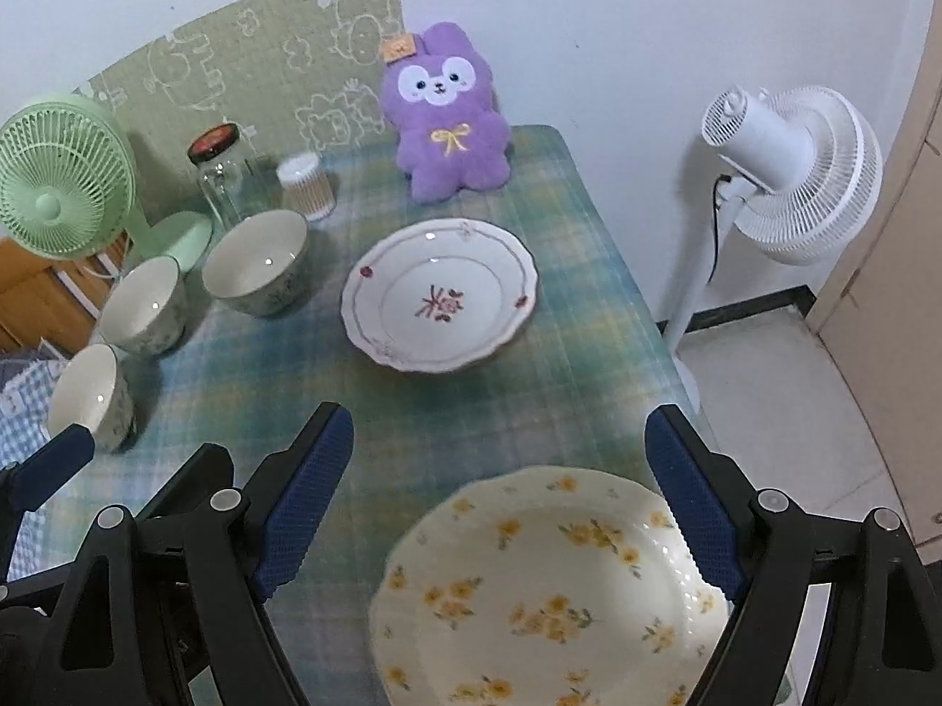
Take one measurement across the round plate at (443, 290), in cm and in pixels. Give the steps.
Actual size ≈ 17.3 cm
Opposite edges: (342, 296), (535, 296)
Apparent size = 535 − 342 = 193 px
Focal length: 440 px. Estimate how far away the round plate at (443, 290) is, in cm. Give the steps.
Distance = focal length × actual size ÷ apparent size = 440 × 17.3 ÷ 193 = 39.4 cm
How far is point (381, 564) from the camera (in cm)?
26.0
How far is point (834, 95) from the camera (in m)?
0.454
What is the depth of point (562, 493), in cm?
24.5
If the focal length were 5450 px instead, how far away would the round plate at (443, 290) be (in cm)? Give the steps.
Distance = focal length × actual size ÷ apparent size = 5450 × 17.3 ÷ 193 = 488.5 cm
